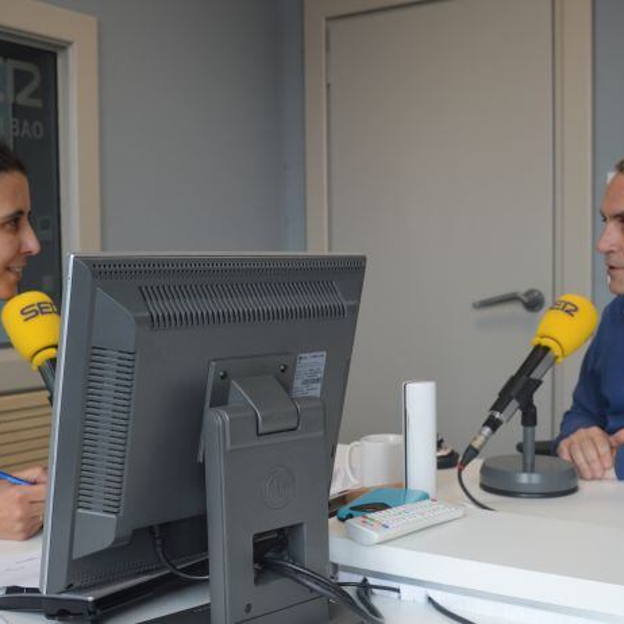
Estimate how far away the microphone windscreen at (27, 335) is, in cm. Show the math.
Opposite edges: (32, 290), (32, 369)
Actual size parallel to the image plane ≈ 10.7 cm
Apparent size = 369 - 290 = 79 px
Focal length ≈ 900 px
Depth = focal length * actual size / apparent size = 900 * 10.7 / 79 = 121.9 cm
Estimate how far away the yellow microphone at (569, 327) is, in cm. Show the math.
Opposite edges: (589, 299), (551, 354)
Actual size parallel to the image plane ≈ 11.1 cm
Apparent size = sqrt((589 - 551)^2 + (354 - 299)^2) = 67 px
Depth = focal length * actual size / apparent size = 900 * 11.1 / 67 = 149.1 cm
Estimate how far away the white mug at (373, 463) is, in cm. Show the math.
Opposite edges: (343, 460), (404, 460)
Actual size parallel to the image plane ≈ 11.2 cm
Apparent size = 404 - 343 = 61 px
Depth = focal length * actual size / apparent size = 900 * 11.2 / 61 = 165.2 cm
